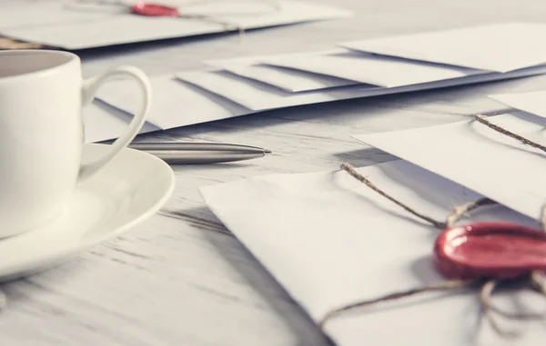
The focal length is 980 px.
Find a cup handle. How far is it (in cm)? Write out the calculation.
Location: (134, 123)
Opposite edges: (85, 179), (131, 66)
Apparent span = sqrt((131 - 85)^2 + (179 - 66)^2) = 122 px
True span ≈ 5.3 cm
Distance from the camera = focal length * true span / apparent span = 980 * 5.3 / 122 = 42.6 cm
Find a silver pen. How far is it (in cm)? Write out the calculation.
Location: (199, 152)
Opposite edges: (128, 146), (270, 152)
Apparent span = sqrt((270 - 128)^2 + (152 - 146)^2) = 142 px
True span ≈ 6.7 cm
Distance from the camera = focal length * true span / apparent span = 980 * 6.7 / 142 = 46.2 cm
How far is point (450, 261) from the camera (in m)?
0.34
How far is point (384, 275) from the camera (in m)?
0.35
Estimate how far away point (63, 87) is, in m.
0.40
